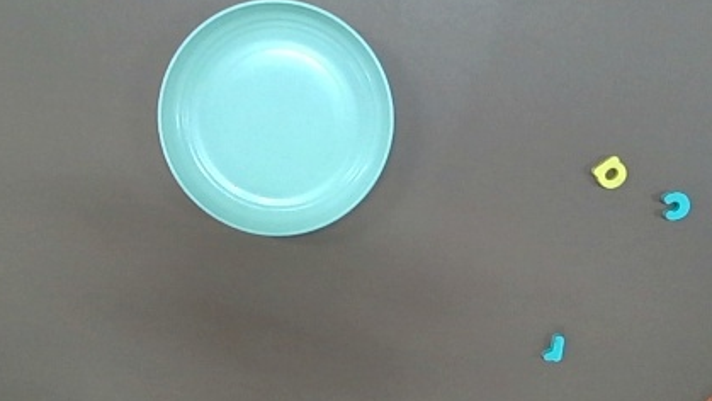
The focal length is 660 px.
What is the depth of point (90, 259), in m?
0.609
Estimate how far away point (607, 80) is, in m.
0.560
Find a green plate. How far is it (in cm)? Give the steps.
Position in the image: (274, 99)
Endpoints: (170, 64), (381, 170)
Size in the image = √((381 − 170)² + (170 − 64)²) = 236 px
True size ≈ 19.7 cm
Distance from the camera = focal length × true size ÷ size in the image = 660 × 19.7 ÷ 236 = 55.1 cm
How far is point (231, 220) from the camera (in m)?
0.572
